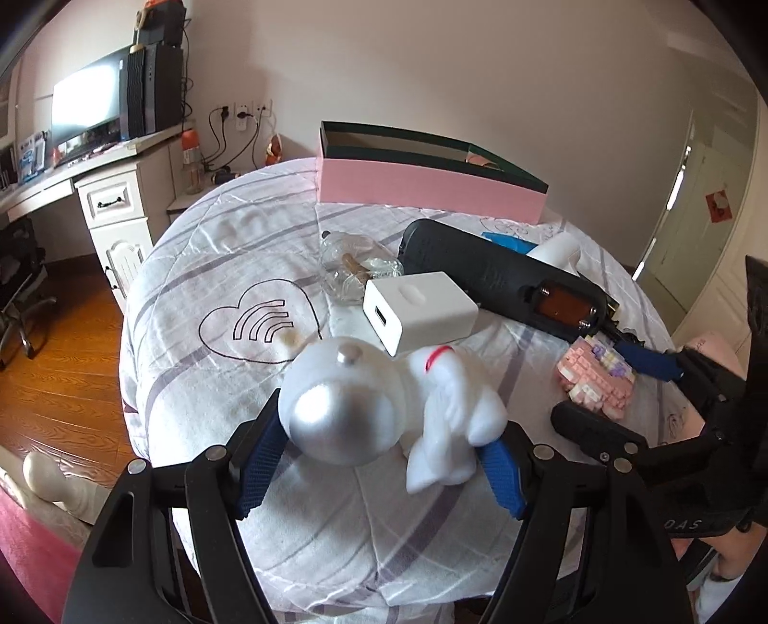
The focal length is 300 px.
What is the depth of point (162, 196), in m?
0.807
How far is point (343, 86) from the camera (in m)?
1.011
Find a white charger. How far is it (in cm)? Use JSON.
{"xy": [417, 312], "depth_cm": 13.9}
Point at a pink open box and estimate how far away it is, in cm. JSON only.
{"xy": [427, 187], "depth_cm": 28.8}
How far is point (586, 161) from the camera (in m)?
1.423
